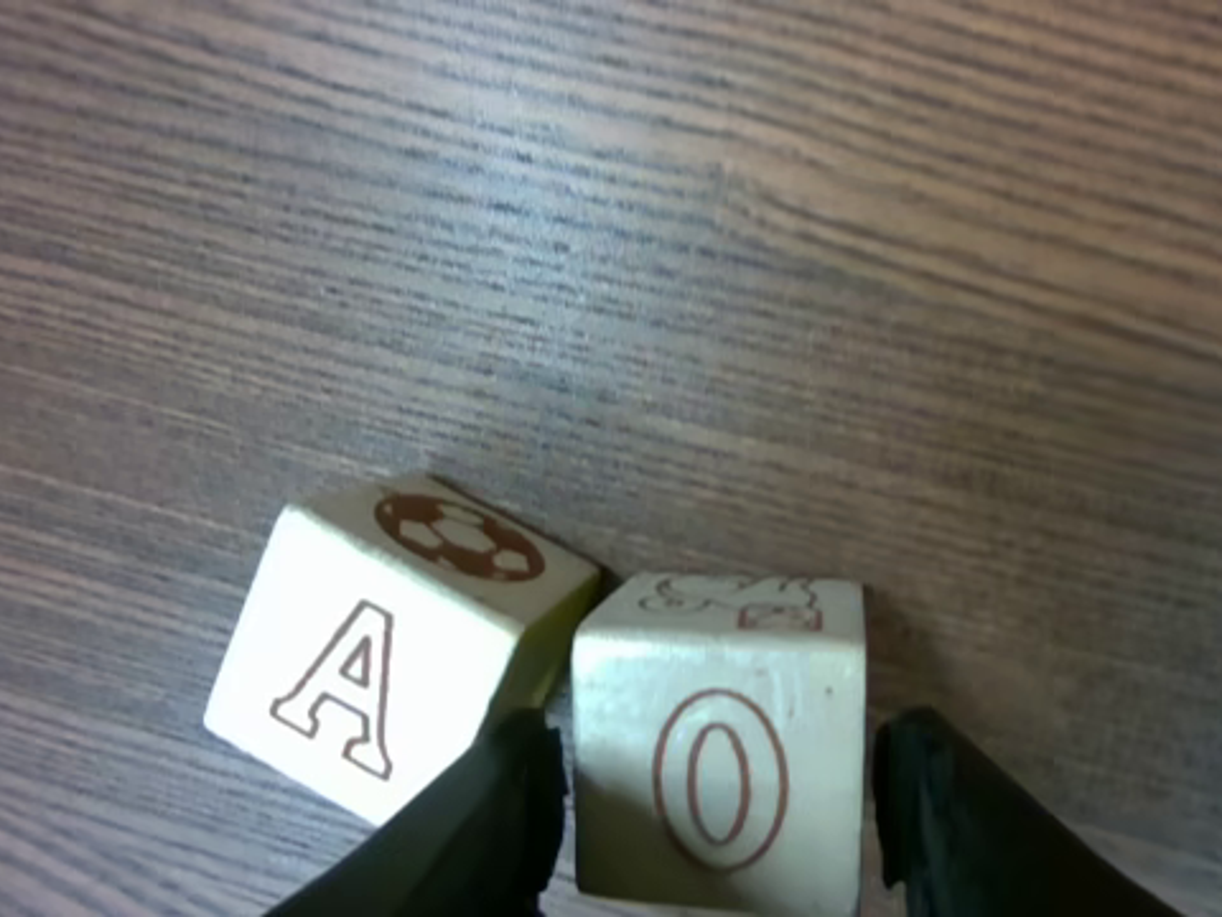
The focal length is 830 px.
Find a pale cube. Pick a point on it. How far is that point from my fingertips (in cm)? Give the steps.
Where the fingertips would meet: at (721, 753), depth ≈ 9.5 cm
Pale cube: at (413, 610), depth ≈ 8.9 cm
Ahead = object depth − fingertip depth = 8.9 − 9.5 = -0.6 cm
Right of the fingertips ≈ -3.3 cm
Down from the fingertips ≈ -1.8 cm
Distance = √(ahead² + right² + down²) = √((-0.6)² + (-3.3)² + (-1.8)²) = 3.8 cm
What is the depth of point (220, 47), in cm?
11.8
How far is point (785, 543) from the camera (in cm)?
11.2
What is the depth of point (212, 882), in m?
0.132
